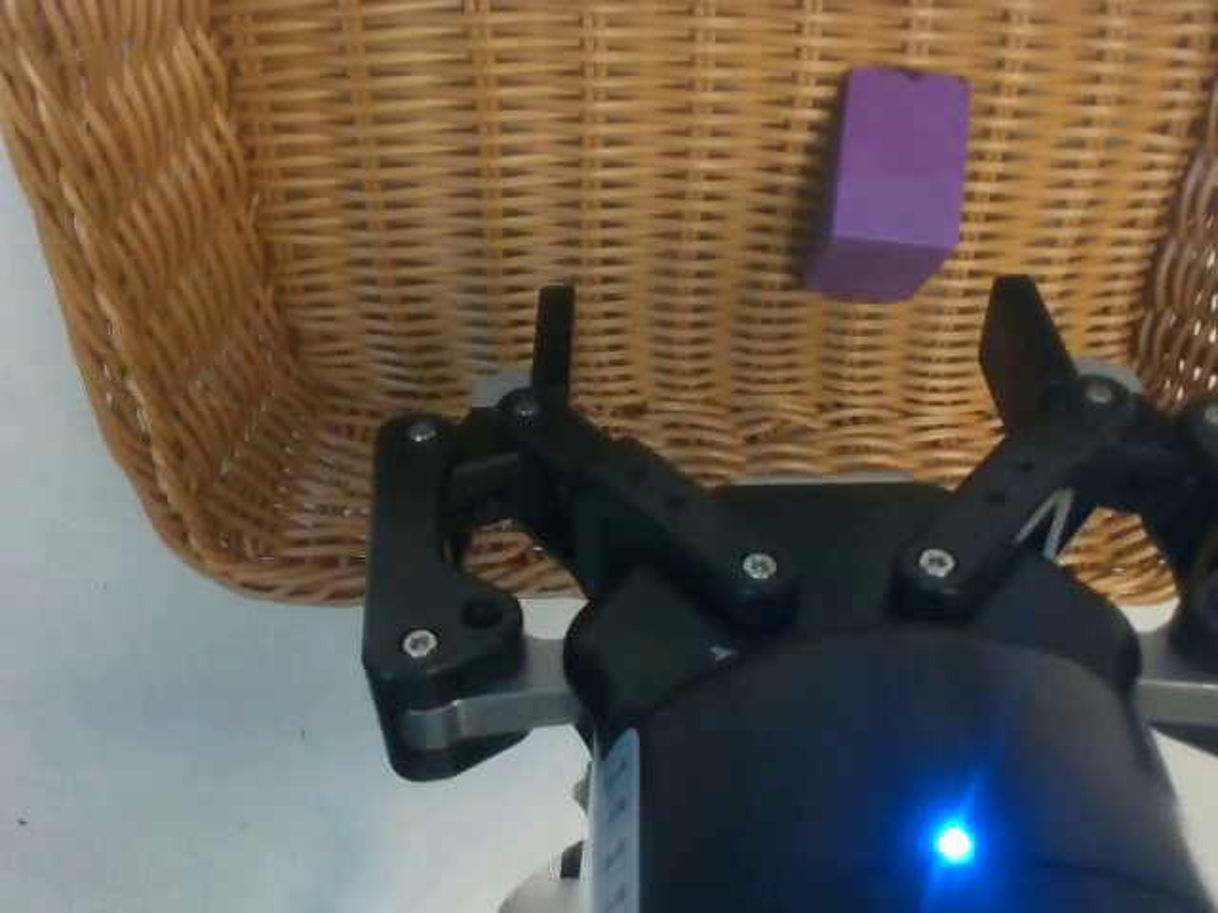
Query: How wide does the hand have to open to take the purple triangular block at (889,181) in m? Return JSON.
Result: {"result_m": 0.033}
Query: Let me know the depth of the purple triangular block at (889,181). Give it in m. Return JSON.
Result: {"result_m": 0.283}
